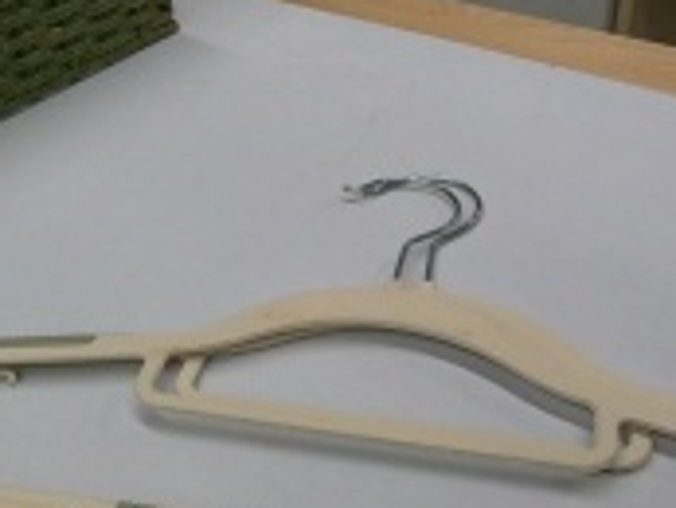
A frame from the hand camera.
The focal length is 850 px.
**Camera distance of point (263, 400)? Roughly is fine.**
About 280 millimeters.

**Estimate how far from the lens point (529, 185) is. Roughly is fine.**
Looks like 377 millimeters.

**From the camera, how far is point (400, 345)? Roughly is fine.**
Around 301 millimeters.

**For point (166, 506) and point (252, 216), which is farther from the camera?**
Point (252, 216) is the more distant one.

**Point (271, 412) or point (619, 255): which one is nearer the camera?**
Point (271, 412) is closer.

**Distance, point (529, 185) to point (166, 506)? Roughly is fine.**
approx 213 millimeters

